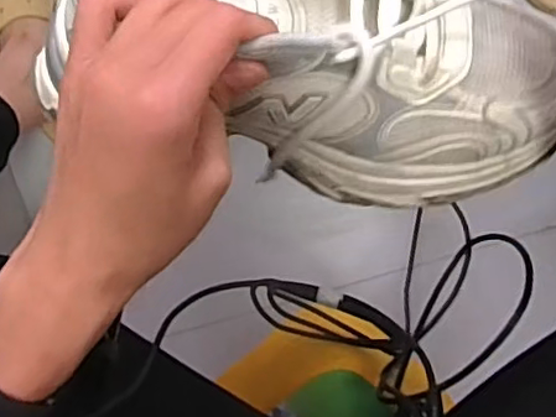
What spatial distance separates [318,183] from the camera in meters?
0.389

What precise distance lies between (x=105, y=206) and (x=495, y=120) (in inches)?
7.84

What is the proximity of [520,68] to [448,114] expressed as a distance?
0.044 meters

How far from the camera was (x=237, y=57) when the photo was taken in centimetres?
28.6

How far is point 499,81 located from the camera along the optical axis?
1.159 ft

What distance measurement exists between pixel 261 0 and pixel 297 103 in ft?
0.202

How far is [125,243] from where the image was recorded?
0.282 meters

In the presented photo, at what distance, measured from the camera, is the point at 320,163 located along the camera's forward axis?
1.237ft

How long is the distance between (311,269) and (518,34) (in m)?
0.495

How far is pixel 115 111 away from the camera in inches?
10.15

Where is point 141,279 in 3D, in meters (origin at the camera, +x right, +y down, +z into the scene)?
(-0.057, 0.029, 0.296)

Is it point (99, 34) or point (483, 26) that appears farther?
point (483, 26)

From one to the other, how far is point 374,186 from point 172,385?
0.243 meters

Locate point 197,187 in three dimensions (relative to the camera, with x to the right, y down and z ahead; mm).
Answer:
(-33, -9, 284)

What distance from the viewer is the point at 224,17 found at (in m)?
0.273

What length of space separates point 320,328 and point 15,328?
41.2 cm

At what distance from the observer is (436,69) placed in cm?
34.0

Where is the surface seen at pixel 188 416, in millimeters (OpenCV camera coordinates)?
(-66, 150, 531)

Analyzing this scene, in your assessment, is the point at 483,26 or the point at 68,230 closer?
the point at 68,230

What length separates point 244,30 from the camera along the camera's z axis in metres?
0.278
